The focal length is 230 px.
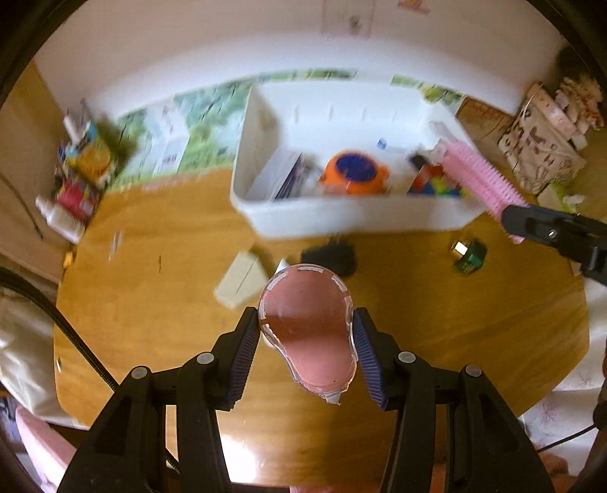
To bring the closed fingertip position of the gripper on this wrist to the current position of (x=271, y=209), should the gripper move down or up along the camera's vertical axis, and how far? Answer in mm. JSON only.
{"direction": "up", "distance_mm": 74}

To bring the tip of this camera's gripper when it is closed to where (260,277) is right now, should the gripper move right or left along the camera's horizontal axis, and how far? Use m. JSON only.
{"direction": "left", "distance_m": 0.045}

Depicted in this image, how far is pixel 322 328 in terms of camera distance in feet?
0.349

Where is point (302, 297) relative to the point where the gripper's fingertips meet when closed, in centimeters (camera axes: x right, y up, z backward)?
(-0.1, 1.4, 2.3)

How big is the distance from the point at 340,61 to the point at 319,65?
34mm

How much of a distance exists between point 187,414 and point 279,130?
397mm

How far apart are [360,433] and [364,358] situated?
0.587ft

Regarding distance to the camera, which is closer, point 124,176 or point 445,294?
point 445,294

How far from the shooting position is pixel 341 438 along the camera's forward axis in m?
0.187

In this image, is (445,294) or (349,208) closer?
(349,208)

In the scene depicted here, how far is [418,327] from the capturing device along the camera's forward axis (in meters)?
0.232

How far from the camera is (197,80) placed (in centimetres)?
26.5

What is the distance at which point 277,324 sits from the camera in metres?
0.104

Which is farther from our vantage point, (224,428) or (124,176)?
(124,176)

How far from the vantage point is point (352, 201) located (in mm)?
203

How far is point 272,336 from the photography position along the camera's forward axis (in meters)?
0.104

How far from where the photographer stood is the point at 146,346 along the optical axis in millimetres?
224

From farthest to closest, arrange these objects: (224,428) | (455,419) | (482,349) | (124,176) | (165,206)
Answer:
(124,176) > (165,206) > (482,349) > (224,428) > (455,419)

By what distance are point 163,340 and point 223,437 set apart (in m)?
0.133

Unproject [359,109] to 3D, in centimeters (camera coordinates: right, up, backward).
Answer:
(9.6, 24.8, -33.8)

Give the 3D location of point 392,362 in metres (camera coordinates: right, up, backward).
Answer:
(0.032, -0.039, -0.073)

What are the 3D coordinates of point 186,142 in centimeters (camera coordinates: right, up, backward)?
(-21.8, 20.6, -35.8)

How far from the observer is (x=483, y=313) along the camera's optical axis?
232mm

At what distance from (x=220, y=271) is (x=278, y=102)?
0.277 m

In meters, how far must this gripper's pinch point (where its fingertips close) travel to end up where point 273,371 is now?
0.127

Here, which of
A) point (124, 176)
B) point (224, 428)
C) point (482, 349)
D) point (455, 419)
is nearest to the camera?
point (455, 419)

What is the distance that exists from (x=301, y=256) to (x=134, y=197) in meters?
0.311
